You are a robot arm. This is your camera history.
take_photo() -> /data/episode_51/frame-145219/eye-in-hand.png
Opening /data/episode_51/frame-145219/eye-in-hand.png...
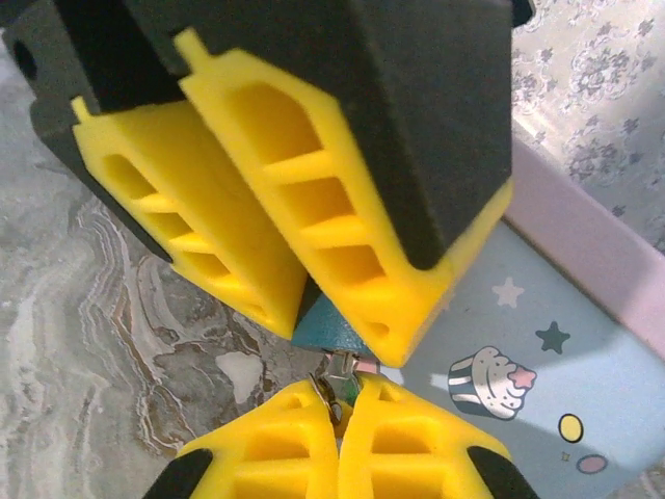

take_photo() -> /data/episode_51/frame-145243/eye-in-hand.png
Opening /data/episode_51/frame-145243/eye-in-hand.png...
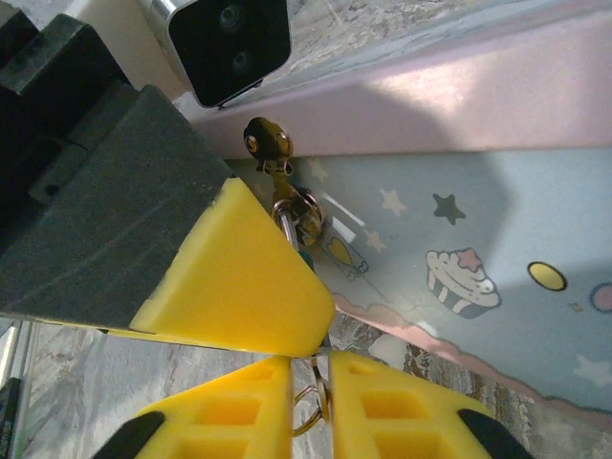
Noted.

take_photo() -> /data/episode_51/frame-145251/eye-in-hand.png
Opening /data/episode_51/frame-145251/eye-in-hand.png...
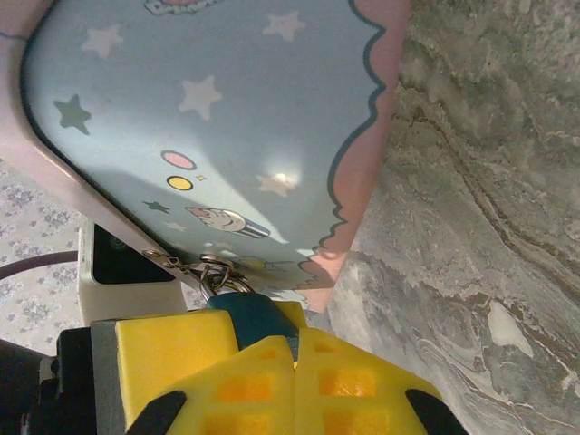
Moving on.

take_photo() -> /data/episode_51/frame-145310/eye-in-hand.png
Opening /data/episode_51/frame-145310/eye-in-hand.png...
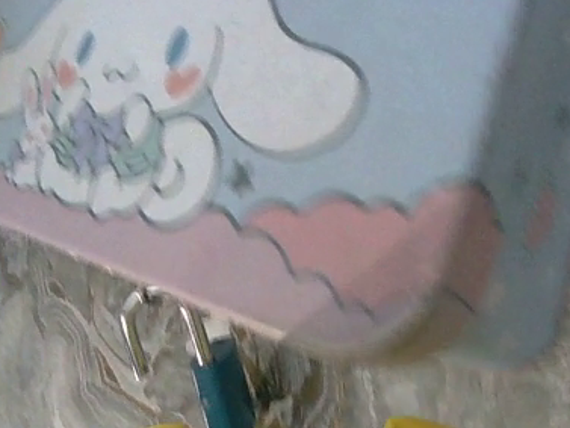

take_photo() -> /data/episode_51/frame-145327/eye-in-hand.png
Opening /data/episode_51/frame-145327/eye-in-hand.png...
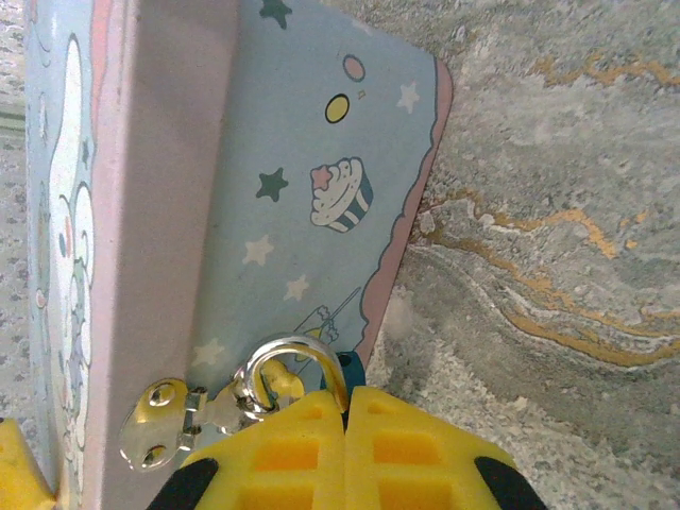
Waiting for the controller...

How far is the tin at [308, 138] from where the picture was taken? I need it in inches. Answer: 3.0
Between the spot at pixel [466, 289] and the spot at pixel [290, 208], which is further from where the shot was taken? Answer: spot at pixel [466, 289]
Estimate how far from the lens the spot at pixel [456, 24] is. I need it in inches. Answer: 4.0
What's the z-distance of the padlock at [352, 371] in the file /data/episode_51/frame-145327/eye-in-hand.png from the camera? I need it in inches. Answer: 3.9
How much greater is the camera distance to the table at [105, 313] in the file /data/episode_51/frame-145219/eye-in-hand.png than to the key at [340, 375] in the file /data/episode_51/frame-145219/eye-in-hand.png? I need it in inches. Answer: 2.6
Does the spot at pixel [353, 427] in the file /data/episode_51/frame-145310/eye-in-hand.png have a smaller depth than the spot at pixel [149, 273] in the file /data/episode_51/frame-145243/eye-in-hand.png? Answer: nope
